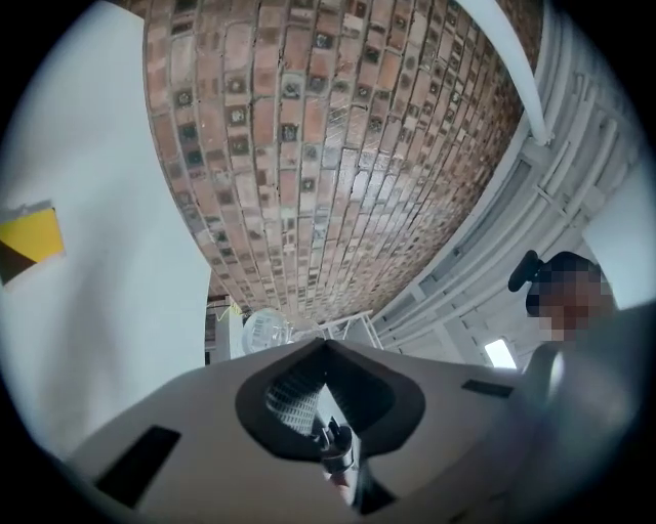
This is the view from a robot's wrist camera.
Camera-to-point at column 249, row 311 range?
Approx. 111.4 centimeters.
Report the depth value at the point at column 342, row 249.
Approx. 88.2 centimeters.
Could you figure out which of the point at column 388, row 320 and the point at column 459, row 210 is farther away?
The point at column 388, row 320.
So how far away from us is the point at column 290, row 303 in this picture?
Approx. 121.0 centimeters.
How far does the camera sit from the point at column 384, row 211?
Approx. 75.1 centimeters.
